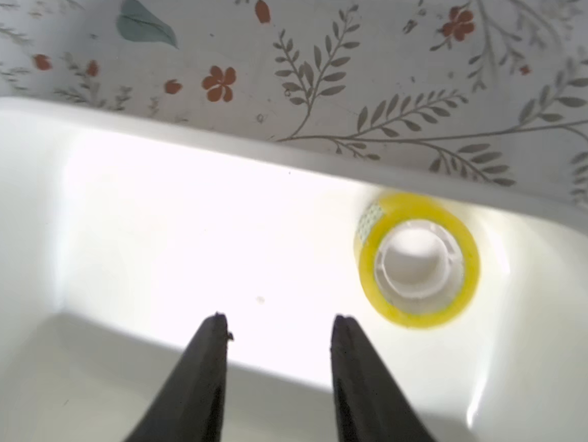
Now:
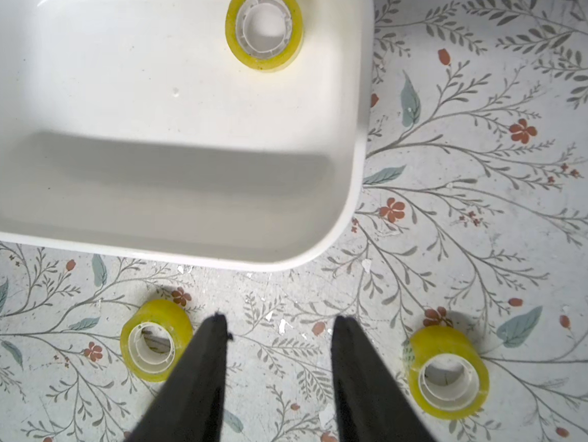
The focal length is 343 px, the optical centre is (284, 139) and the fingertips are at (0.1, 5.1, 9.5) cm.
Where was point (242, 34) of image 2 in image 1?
[380, 262]
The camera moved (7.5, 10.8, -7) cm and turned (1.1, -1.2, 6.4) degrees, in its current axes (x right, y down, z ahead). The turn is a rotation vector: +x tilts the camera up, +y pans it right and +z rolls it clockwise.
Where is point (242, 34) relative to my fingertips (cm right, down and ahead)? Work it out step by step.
Match in image 1: (380, 262)
Lens distortion: small
With the camera's turn undone = (380, 262) rotated by (-1.1, 1.2, -6.4) degrees = (402, 258)
Shift in y = 258 - 34 = 224 px
Pixels from centre = 258 - 139 = 119 px
Depth = (focal length * move down - pixels from centre * move ahead) / shift = (343 * 10.8 - 119 * (-7)) / 224 = (3704.4 - (-833)) / 224 = 4537.4 / 224 = 20.3 cm
Right of the camera ~ -2.5 cm
Down from the camera ~ -5.8 cm
From the fingertips = (right, down, depth) - fingertips = (-2.5, -5.8, 20.3) - (0.1, 5.1, 9.5) = (-2.6, -10.9, 10.8) cm
Between the fingers? no
